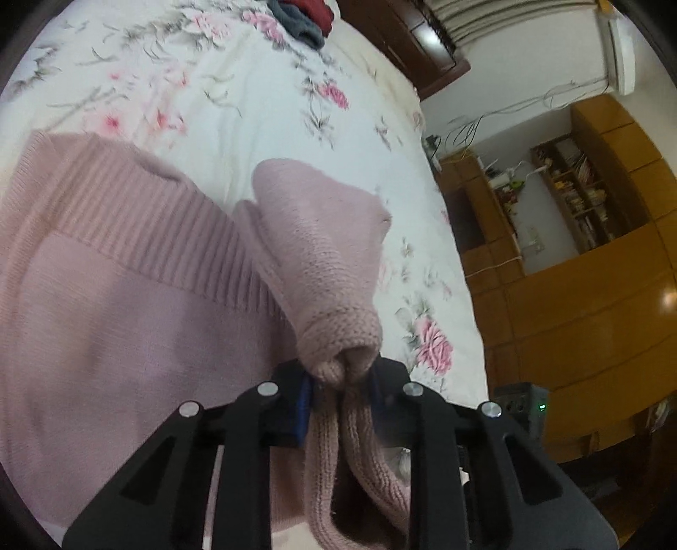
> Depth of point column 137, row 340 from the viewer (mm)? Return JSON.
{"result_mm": 121}
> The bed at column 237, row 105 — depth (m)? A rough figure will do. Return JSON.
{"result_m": 0.26}
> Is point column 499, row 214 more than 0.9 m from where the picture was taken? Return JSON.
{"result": true}
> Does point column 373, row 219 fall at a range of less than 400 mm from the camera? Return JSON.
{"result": true}
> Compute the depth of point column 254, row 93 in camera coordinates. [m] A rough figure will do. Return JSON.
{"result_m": 0.29}
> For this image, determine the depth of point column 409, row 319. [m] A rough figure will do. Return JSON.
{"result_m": 0.39}
